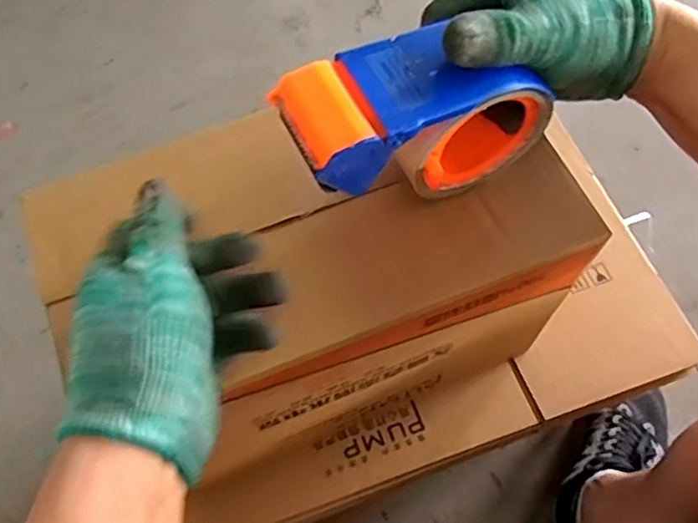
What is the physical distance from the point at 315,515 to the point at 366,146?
35.8 cm

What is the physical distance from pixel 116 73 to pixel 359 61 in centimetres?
94.3

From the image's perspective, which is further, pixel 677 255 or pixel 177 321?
pixel 677 255

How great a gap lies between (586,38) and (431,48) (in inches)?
3.27

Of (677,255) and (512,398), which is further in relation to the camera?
(677,255)

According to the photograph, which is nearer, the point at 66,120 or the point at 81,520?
the point at 81,520

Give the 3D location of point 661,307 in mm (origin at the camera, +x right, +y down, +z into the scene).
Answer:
(295, 44, 590)

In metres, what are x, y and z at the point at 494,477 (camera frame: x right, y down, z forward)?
(0.191, 0.284, 0.821)

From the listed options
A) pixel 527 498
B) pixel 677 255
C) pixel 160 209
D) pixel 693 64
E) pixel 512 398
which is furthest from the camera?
pixel 677 255

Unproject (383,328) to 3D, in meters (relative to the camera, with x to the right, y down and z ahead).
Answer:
(0.020, 0.040, 0.371)

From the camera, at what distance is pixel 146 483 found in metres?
0.247

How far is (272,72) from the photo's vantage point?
45.03 inches

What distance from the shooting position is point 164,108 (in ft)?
3.624

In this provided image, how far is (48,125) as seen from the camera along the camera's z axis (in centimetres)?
108.5

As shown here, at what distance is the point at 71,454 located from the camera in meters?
0.235

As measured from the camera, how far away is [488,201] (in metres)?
0.392

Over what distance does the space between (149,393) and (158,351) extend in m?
0.017

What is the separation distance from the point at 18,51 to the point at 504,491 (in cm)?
112.5

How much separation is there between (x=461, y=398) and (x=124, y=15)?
1000 mm

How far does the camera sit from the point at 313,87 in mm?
308

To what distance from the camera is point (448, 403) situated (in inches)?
21.99

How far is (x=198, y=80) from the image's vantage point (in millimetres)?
1133

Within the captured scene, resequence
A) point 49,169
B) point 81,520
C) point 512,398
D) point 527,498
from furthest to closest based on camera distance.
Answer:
point 49,169 → point 527,498 → point 512,398 → point 81,520
